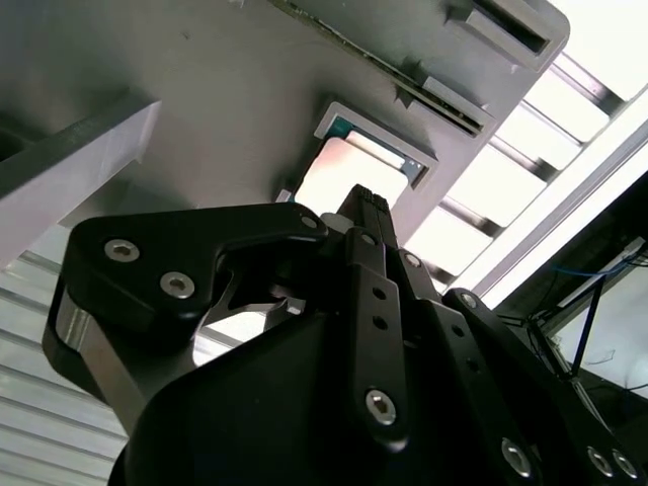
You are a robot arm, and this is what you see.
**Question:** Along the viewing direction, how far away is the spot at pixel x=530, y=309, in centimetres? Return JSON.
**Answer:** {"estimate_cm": 133.7}

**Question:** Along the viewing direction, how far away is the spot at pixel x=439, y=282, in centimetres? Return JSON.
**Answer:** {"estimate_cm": 24.3}

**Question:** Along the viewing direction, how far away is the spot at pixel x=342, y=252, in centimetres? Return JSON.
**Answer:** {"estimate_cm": 12.0}

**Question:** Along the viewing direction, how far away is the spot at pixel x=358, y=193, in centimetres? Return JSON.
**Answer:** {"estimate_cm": 16.3}

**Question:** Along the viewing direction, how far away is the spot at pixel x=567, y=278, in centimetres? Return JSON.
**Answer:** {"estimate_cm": 123.6}

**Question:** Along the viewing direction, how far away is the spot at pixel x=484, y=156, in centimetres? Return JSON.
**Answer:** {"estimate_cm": 19.8}

